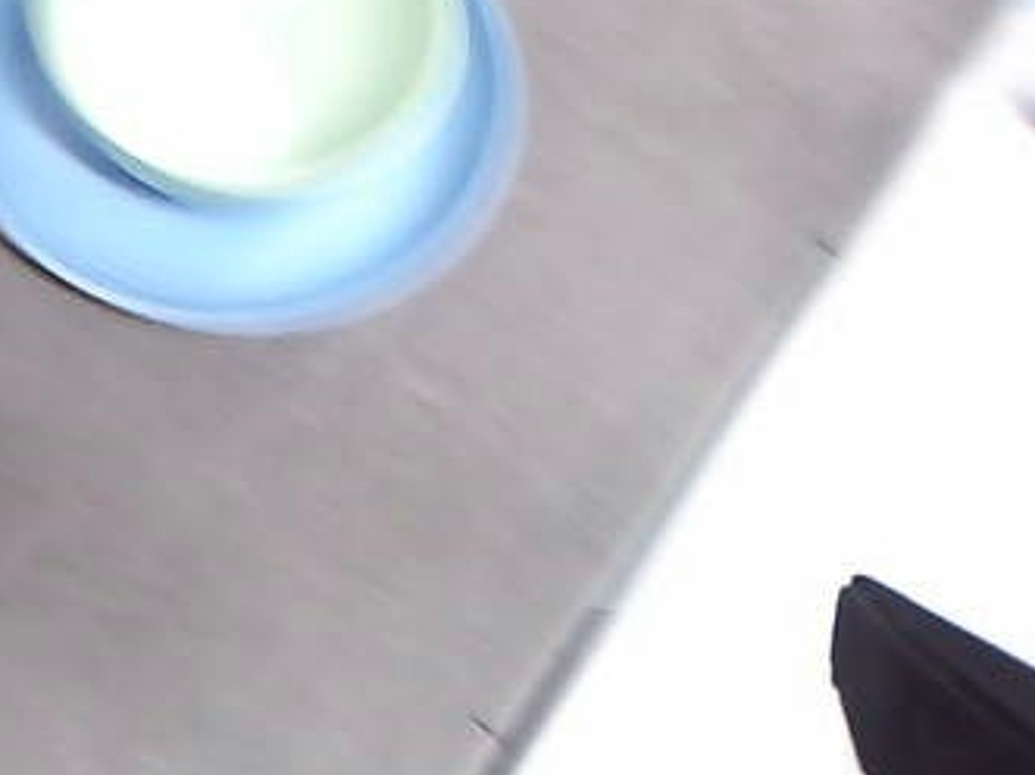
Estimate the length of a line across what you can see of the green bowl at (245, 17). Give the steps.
Physical span ≈ 14.6 cm
Edges: (29, 17), (464, 17)
Apparent span = 464 − 29 = 435 px
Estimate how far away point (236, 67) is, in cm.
52.5
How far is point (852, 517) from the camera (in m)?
0.480
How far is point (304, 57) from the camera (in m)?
0.528
